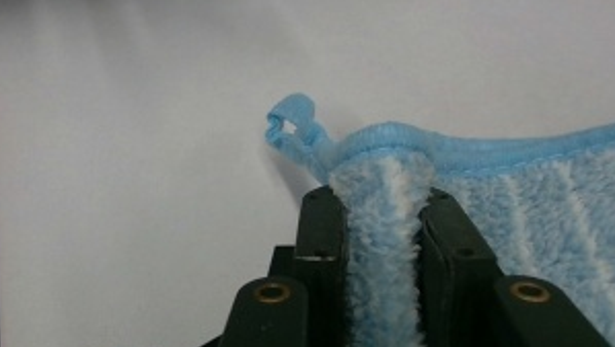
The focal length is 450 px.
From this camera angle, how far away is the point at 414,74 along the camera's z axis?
6.42 inches

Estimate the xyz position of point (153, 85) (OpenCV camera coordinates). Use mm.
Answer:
(-59, -34, 177)

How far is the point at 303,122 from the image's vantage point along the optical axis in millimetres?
138

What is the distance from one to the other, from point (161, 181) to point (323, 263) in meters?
0.095

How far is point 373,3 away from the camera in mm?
187

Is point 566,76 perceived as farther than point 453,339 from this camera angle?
Yes

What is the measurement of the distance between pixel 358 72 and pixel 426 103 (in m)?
0.029

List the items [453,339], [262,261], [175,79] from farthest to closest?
[175,79] → [262,261] → [453,339]

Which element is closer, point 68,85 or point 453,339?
point 453,339

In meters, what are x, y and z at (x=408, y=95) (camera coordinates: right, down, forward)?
(0.036, -0.028, 0.158)

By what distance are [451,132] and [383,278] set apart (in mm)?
79

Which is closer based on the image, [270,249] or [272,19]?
[270,249]

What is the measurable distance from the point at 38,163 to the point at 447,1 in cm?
16.7

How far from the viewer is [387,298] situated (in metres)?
0.082

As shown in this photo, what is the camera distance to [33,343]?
128mm

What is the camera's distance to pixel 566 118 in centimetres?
14.4

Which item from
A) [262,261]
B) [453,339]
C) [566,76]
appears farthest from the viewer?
[566,76]

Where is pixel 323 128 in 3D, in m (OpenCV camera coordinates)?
(0.006, -0.015, 0.155)

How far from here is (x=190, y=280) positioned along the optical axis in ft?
0.432

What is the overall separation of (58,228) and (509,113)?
15.3 cm

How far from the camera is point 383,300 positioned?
81 millimetres

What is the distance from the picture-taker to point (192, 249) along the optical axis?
137mm

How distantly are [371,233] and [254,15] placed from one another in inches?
5.25
